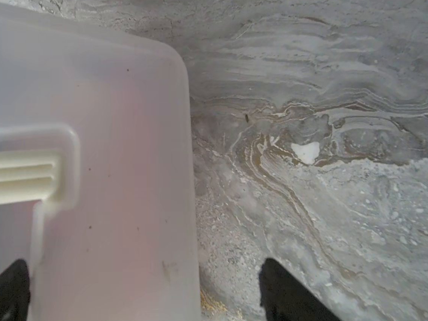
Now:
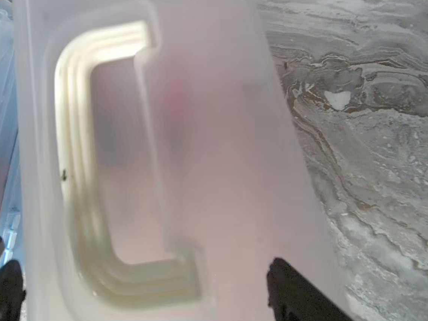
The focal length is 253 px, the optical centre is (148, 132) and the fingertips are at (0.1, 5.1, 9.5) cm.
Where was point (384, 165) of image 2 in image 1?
[365, 225]
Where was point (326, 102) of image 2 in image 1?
[294, 157]
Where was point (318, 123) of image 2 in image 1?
[288, 181]
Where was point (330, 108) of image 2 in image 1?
[299, 163]
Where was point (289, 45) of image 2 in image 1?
[249, 94]
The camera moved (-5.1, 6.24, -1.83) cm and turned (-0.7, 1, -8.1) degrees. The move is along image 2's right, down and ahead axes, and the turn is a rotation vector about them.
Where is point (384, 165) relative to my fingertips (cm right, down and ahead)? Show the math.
In image 1: (365, 225)
Lens distortion: small
Corrected for the turn = (365, 225) rotated by (0.7, -1, 8.1) degrees = (342, 249)
Shift in y = 249 − 165 = 84 px
Pixels from centre = 249 − 132 = 117 px
Depth = (focal length × move down − pixels from centre × move ahead) / shift = (253 × 6.24 − 117 × (-1.83)) / 84 = (1578.72 − (-214.11)) / 84 = 1792.83 / 84 = 21.3 cm
Right of the camera ≈ 20.0 cm
Down from the camera ≈ 2.7 cm
From the fingertips = (right, down, depth) − fingertips = (20.0, 2.7, 21.3) − (0.1, 5.1, 9.5) = (19.9, -2.4, 11.8) cm
If I closed now, would that point be between the fingertips? no
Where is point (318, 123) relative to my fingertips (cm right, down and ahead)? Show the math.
In image 1: (288, 181)
Lens distortion: small
Corrected for the turn = (288, 181) rotated by (0.7, -1, 8.1) degrees = (274, 196)
Shift in y = 196 − 123 = 73 px
Pixels from centre = 196 − 132 = 64 px
Depth = (focal length × move down − pixels from centre × move ahead) / shift = (253 × 6.24 − 64 × (-1.83)) / 73 = (1578.72 − (-117.12)) / 73 = 1695.84 / 73 = 23.2 cm
Right of the camera = (x − centre x) × depth / focal length = (318 − 148) × 23.2 / 253 = 15.6 cm
Down from the camera = (y − centre y) × depth / focal length = (123 − 132) × 23.2 / 253 = -0.8 cm
From the fingertips = (right, down, depth) − fingertips = (15.6, -0.8, 23.2) − (0.1, 5.1, 9.5) = (15.5, -5.9, 13.7) cm
If I closed now, would that point be between the fingertips? no
